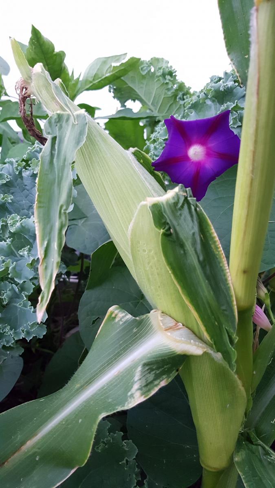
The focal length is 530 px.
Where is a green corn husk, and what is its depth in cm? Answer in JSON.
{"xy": [161, 289], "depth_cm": 33.1}
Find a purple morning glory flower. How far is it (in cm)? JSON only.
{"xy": [198, 151], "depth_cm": 42.3}
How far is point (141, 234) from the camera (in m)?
0.322
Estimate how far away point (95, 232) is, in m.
0.501
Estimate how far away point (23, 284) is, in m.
0.438
